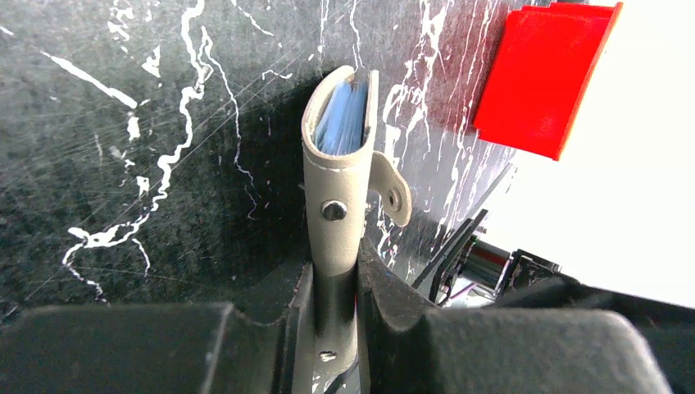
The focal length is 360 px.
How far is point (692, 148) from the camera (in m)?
0.536
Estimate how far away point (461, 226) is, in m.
0.498
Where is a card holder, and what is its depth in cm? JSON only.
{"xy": [338, 176], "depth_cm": 8.7}
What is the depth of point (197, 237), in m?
0.110
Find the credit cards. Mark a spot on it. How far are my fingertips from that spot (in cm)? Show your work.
Where the fingertips would meet: at (335, 242), depth ≈ 14.9 cm
Credit cards: at (340, 123), depth ≈ 10.4 cm
Ahead = object depth − fingertip depth = 10.4 − 14.9 = -4.5 cm
Right of the fingertips ≈ 0.2 cm
Down from the fingertips ≈ -4.0 cm
Total distance = √(ahead² + right² + down²) = √((-4.5)² + 0.2² + (-4.0)²) = 6.0 cm
